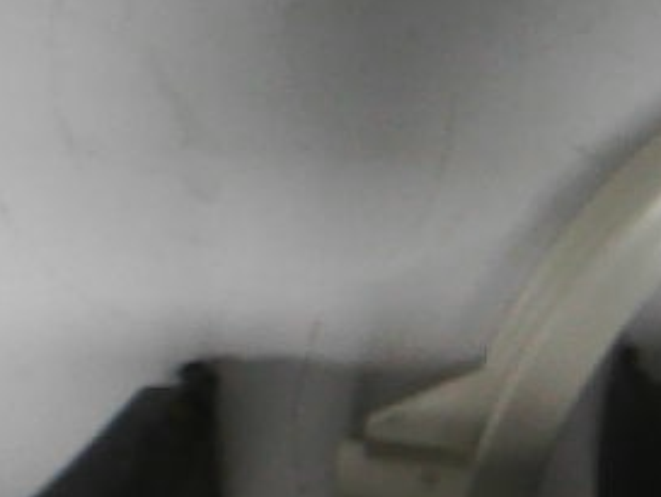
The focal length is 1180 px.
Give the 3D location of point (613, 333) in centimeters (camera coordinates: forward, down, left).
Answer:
(11.0, 0.8, -2.7)

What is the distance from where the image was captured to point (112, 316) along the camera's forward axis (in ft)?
0.417

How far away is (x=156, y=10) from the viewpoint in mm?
121

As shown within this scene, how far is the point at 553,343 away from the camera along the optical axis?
11.1 centimetres

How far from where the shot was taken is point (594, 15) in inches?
4.62

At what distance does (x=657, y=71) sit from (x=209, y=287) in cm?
5.1

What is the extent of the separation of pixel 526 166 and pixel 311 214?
0.023 m

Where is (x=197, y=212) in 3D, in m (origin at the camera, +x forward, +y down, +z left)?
(0.124, -0.004, 0.014)

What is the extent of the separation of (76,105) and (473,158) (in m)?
0.041

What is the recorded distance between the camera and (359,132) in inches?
4.78

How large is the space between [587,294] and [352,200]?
0.088 feet

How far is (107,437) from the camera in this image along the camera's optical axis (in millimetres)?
108

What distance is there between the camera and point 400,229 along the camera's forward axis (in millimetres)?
123

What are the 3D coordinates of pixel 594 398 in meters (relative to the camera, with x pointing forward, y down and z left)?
(0.124, 0.016, -0.028)

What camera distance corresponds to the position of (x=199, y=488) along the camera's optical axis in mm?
119

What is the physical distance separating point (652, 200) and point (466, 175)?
0.020m

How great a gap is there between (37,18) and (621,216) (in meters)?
0.062

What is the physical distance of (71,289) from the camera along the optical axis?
0.127 m
